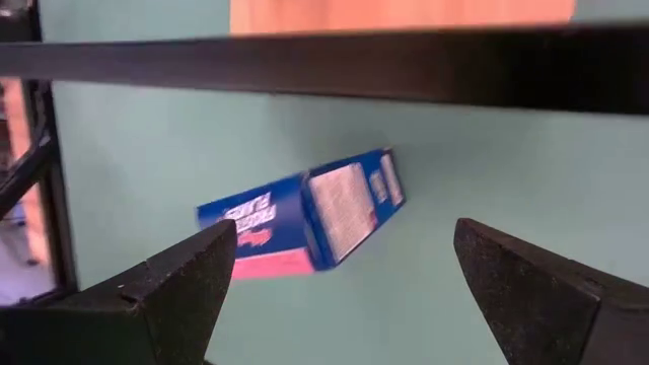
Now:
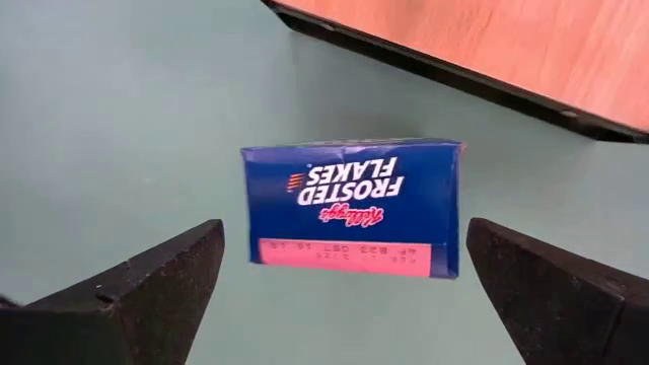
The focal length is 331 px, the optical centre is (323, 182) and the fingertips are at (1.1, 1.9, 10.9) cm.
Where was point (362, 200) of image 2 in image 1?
[257, 225]
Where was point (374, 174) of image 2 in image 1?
[259, 207]
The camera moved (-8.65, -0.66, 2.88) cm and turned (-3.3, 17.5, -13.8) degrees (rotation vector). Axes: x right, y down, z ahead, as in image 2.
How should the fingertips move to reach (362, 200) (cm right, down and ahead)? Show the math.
Same point in image 1: (257, 225)
Lens distortion: small
Without the rotation = (257, 225) rotated by (3.3, -17.5, 13.8) degrees = (135, 178)
Shift in x = 135 - 362 = -227 px
Pixels from centre = 135 - 323 = -188 px
Depth = (focal length · move right - pixels from centre · move ahead) / shift = (331 · (-8.65) - (-188) · 2.88) / (-227) = (-2863.15 - (-541.44)) / (-227) = -2321.71 / (-227) = 10.2 cm
Right of the camera = (x - centre x) · depth / focal length = (362 - 323) · 10.2 / 331 = 1.2 cm
Down from the camera = (y - centre y) · depth / focal length = (200 - 182) · 10.2 / 331 = 0.6 cm
Offset = (right, down, depth) - fingertips = (1.2, 0.6, 10.2) - (1.1, 1.9, 10.9) = (0.1, -1.3, -0.7) cm
Would closing now pinch that exact spot? maybe
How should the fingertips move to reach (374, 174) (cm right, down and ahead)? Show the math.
Same point in image 1: (259, 207)
Lens distortion: small
Without the rotation = (259, 207) rotated by (3.3, -17.5, 13.8) degrees = (142, 159)
Shift in x = 142 - 374 = -232 px
Pixels from centre = 142 - 323 = -181 px
Depth = (focal length · move right - pixels from centre · move ahead) / shift = (331 · (-8.65) - (-181) · 2.88) / (-232) = (-2863.15 - (-521.28)) / (-232) = -2341.87 / (-232) = 10.1 cm
Right of the camera = (x - centre x) · depth / focal length = (374 - 323) · 10.1 / 331 = 1.6 cm
Down from the camera = (y - centre y) · depth / focal length = (174 - 182) · 10.1 / 331 = -0.2 cm
Offset = (right, down, depth) - fingertips = (1.6, -0.2, 10.1) - (1.1, 1.9, 10.9) = (0.5, -2.1, -0.8) cm
Would closing now pinch that exact spot? no
